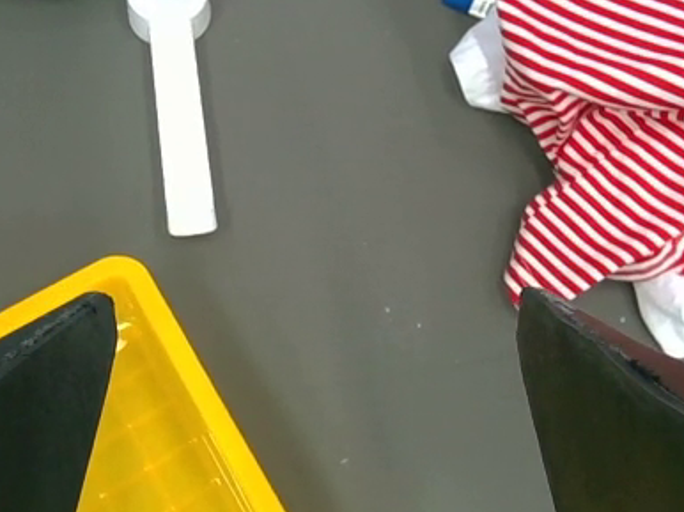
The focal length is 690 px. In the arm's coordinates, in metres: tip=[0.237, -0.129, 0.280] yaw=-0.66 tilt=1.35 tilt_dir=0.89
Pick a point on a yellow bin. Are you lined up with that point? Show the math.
Yellow bin: at (179, 504)
Where the gripper would land if lowered vertically: (278, 468)
Offset right in the image ≈ -0.052 m
Offset up in the image ≈ -0.019 m
Image right, in the arm's axes = (cos(yaw), sin(yaw)) = (cos(-0.66), sin(-0.66)) = (0.790, -0.613)
Image up, in the arm's axes = (-sin(yaw), cos(yaw)) = (0.613, 0.790)
Move = offset right · image right + offset up · image up = -0.052 · (0.790, -0.613) + (-0.019) · (0.613, 0.790) = (-0.053, 0.017) m
New position = tip + move = (0.237, -0.129) + (-0.053, 0.017) = (0.184, -0.112) m
Length of the move = √((-0.053)² + 0.017²) = 0.056 m
Lined up (within 0.02 m)? 0.056 ≥ 0.02, so no
